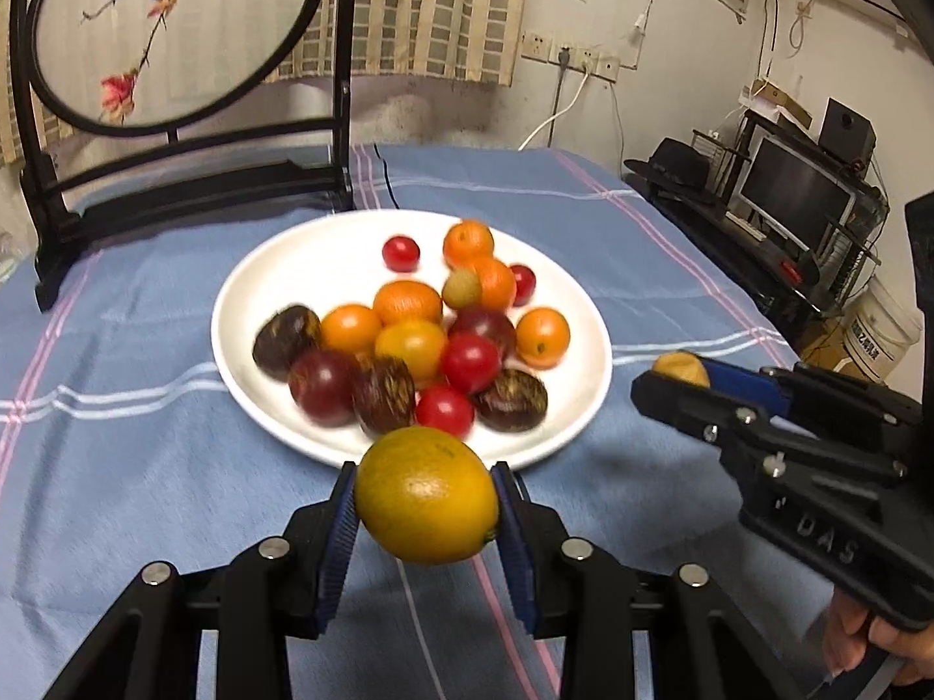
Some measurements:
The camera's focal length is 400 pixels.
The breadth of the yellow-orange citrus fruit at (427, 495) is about 0.04 m.
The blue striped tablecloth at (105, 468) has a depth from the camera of 0.17 m.
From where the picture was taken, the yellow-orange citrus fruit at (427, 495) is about 0.09 m away.
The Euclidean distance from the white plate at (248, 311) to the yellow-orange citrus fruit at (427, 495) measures 0.20 m.
